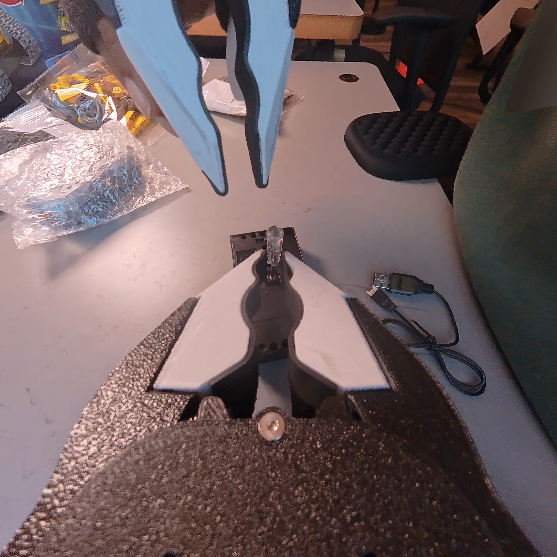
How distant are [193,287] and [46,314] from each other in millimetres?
113

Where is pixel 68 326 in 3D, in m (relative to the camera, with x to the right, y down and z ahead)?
(-0.162, 0.037, 0.180)

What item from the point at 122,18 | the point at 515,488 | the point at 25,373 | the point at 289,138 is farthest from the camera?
the point at 289,138

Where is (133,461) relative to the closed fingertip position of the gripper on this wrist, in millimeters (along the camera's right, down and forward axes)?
(-29, 51, -106)

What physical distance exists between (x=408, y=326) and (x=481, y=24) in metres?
3.35

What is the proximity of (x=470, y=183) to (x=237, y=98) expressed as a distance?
205 mm

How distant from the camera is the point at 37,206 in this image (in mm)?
198

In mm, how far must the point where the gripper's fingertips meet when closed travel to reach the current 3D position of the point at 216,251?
90

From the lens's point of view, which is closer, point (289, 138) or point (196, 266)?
point (196, 266)

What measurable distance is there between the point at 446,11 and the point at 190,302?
1.28 metres

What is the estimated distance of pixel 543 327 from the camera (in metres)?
0.15

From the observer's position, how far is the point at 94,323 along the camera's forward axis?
0.595 feet

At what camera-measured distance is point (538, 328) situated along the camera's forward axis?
0.492 ft

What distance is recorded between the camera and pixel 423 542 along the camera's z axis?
0.124 feet

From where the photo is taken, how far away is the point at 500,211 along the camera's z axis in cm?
17.8

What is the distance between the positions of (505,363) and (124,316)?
11.43 inches

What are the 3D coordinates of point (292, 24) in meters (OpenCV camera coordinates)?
(0.006, -0.106, 0.098)

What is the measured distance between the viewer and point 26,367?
0.16m

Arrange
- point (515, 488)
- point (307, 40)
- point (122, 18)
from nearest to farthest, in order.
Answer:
point (122, 18), point (515, 488), point (307, 40)

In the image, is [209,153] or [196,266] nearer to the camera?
[209,153]

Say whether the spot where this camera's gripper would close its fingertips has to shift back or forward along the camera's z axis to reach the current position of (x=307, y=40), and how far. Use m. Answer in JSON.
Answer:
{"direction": "forward", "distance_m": 0.334}

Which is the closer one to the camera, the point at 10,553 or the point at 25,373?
the point at 10,553

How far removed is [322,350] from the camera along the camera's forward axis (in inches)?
2.94

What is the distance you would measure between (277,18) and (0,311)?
0.27 metres

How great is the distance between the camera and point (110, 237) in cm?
22.5

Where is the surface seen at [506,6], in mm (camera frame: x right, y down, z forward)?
(1844, -2202, 1894)

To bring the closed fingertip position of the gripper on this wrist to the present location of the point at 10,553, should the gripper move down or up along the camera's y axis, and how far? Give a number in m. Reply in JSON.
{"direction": "down", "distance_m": 0.062}
